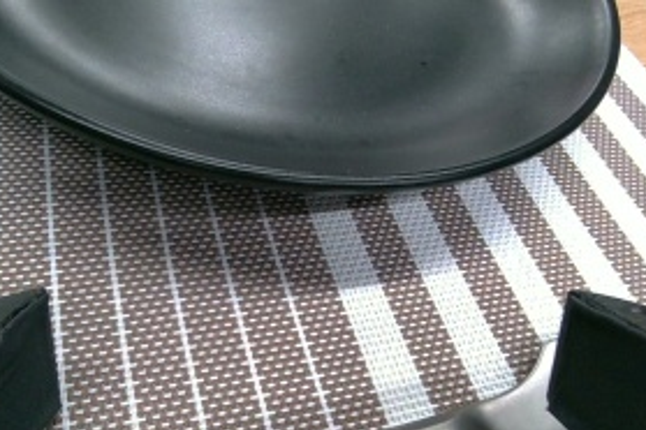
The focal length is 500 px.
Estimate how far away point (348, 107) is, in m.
0.140
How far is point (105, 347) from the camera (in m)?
0.105
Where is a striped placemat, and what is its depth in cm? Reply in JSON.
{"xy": [279, 322], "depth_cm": 11.3}
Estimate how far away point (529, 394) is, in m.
0.107
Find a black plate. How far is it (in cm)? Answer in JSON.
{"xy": [336, 95], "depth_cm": 14.3}
